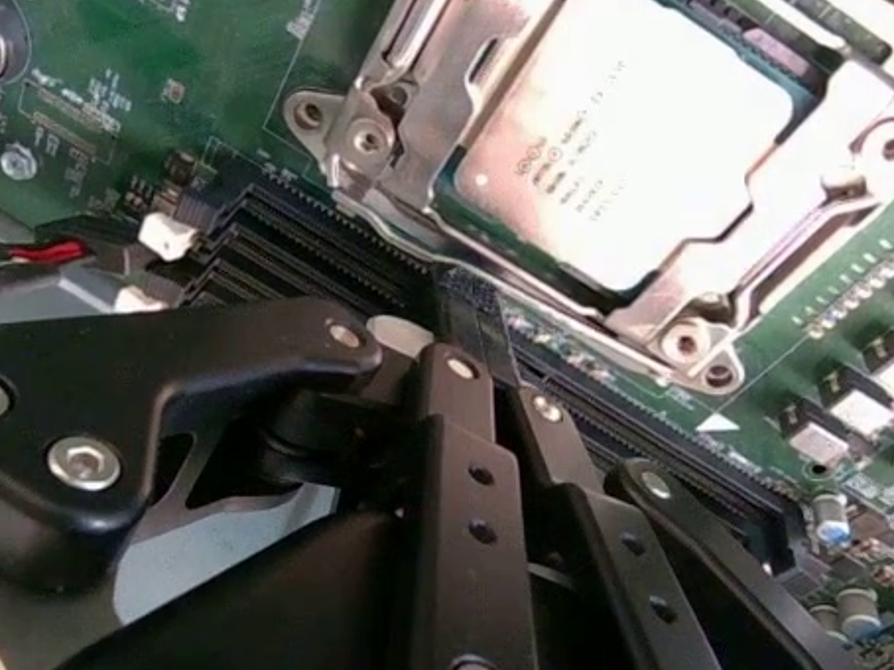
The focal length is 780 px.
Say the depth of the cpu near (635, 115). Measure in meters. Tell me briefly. The depth of the cpu near (635, 115) is 0.121 meters.
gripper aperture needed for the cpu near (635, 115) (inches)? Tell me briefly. Edge to edge, the cpu near (635, 115) spans 1.7 inches.
